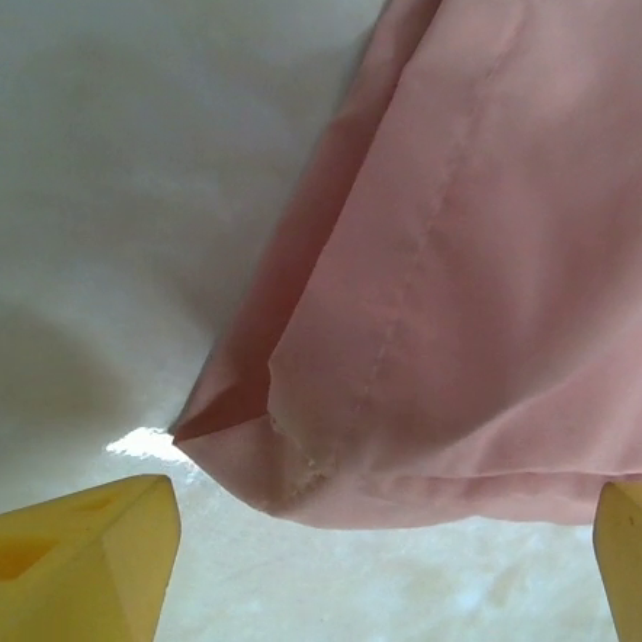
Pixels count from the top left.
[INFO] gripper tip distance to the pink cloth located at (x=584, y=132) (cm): 8.9
